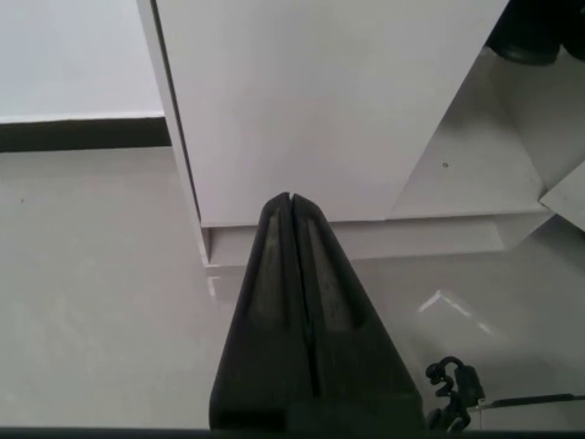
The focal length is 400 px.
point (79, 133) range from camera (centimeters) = 55.5
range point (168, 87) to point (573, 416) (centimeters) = 55.9
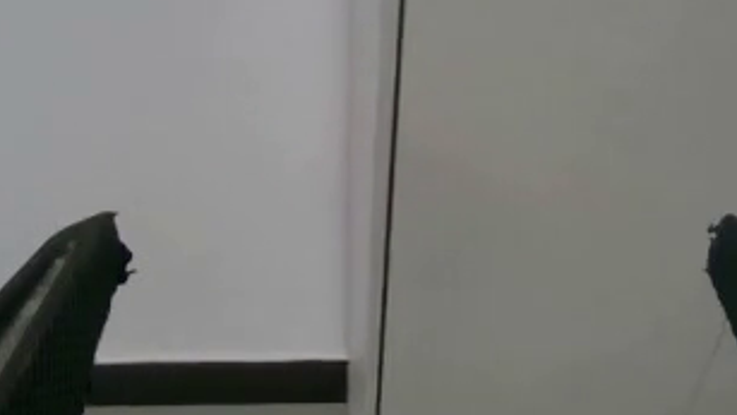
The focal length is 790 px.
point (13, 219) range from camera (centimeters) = 63.9
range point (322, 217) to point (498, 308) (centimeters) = 26.1
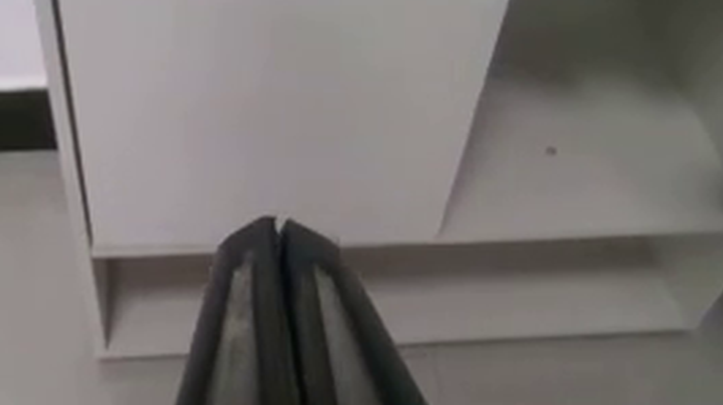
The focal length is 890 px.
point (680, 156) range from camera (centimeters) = 60.0
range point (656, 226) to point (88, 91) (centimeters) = 34.5
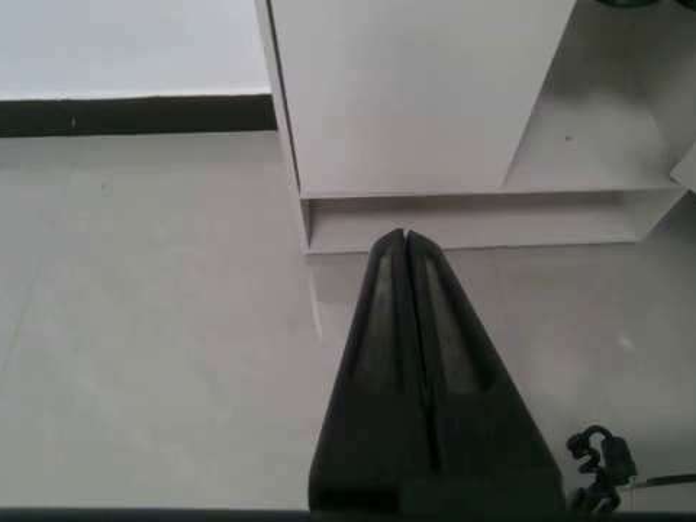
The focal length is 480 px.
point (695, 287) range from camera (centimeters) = 55.2
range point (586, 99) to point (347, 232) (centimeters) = 31.0
